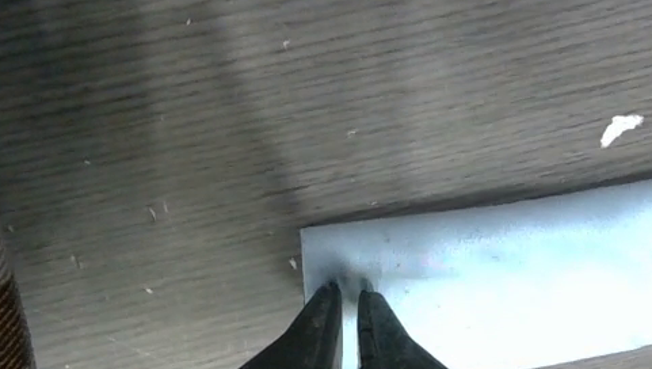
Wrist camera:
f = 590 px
For pixel (418, 143) and pixel (277, 360), which is farther from the camera? Answer in a sentence.

Pixel (418, 143) sits farther back.

More than 300 mm between the camera and pixel (241, 349)? Answer yes or no.

No

How far off is pixel (50, 171) from whoever took this picture? Answer in a sentence.

Pixel (50, 171) sits about 120 mm away.

